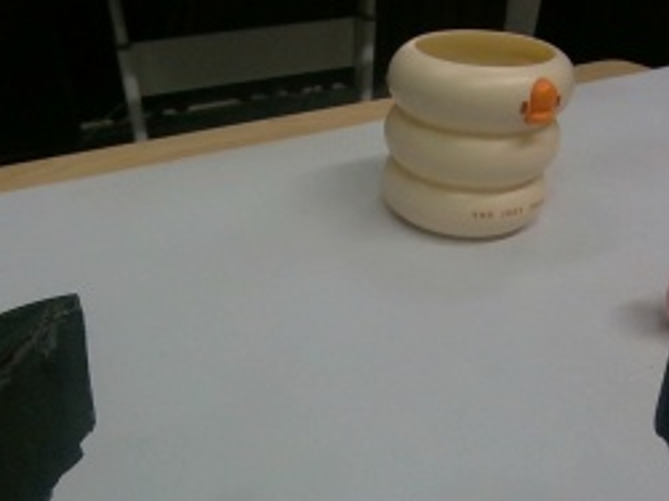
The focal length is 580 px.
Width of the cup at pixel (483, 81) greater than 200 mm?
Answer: No
